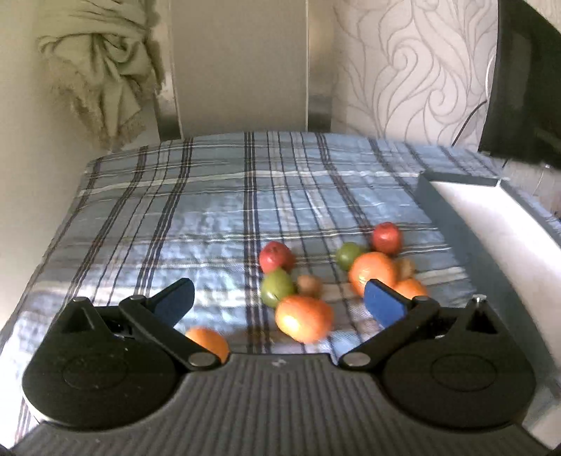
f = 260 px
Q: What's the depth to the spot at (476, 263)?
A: 19.5cm
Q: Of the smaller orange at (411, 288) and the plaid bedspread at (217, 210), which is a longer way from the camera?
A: the plaid bedspread
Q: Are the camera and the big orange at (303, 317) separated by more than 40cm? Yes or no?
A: no
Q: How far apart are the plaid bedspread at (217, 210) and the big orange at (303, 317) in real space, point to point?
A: 19.2cm
